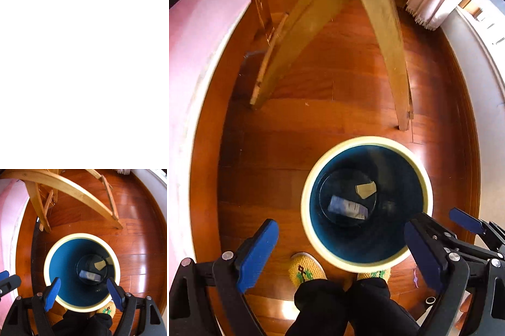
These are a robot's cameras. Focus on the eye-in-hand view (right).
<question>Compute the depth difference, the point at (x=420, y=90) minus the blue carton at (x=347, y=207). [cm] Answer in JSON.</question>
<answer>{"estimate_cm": 10.1}</answer>
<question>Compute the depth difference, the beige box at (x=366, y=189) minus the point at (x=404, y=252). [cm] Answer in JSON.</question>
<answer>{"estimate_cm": 23.9}</answer>
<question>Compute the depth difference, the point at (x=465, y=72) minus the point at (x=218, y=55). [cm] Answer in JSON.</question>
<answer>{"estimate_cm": 33.6}</answer>
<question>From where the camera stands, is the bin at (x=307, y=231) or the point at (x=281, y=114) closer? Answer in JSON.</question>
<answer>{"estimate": "bin at (x=307, y=231)"}</answer>
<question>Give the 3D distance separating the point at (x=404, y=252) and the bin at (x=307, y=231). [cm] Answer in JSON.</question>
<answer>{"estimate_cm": 18.3}</answer>
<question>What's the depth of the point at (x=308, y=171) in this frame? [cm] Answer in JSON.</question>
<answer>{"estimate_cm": 50.1}</answer>
